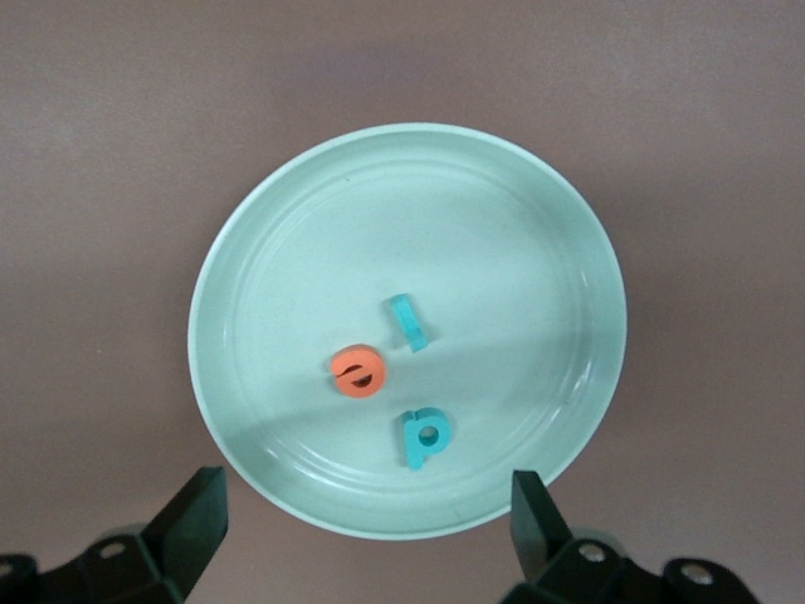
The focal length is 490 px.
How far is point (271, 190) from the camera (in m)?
0.19
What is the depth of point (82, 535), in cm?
25.3
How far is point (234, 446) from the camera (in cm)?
22.2
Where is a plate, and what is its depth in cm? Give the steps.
Pixel: (443, 217)
Opposite edges: (189, 331), (625, 331)
Span in the image = 625 - 189 = 436 px
Actual span ~ 19.7 cm
Depth = focal length * actual span / span in the image = 490 * 19.7 / 436 = 22.1 cm
